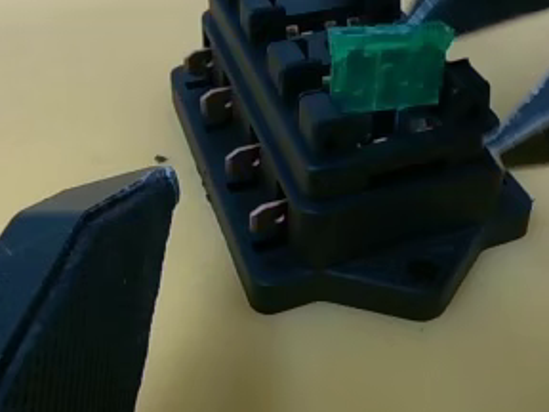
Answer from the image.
Operator: What's the camera's distance to the green fuse at (391,63)?
a: 0.11 meters
b: 0.20 meters
Robot: a
Operator: From the surface at (279,54), how far is the fuse box at (344,144)?
Robot: 0.02 meters
Operator: what depth is the fuse box at (344,144) at
a: 0.11 meters
b: 0.16 meters
c: 0.08 meters
d: 0.06 meters
Robot: a
Operator: How far does the surface at (305,105) lie from the point of view of this shot?
a: 0.11 meters
b: 0.18 meters
c: 0.28 meters
Robot: a
Operator: The surface at (519,329) is how far from the camera?
a: 0.03 meters
b: 0.12 meters
c: 0.25 meters
d: 0.06 meters
Robot: b
Operator: Can you tell how far the surface at (143,138) is from the camera?
a: 0.16 meters
b: 0.25 meters
c: 0.39 meters
Robot: a
Operator: Which is the far one, the surface at (279,54) or the surface at (542,197)?
a: the surface at (542,197)
b: the surface at (279,54)
Robot: a
Operator: depth from camera for the surface at (145,130)
a: 0.27 meters
b: 0.16 meters
c: 0.44 meters
Robot: b
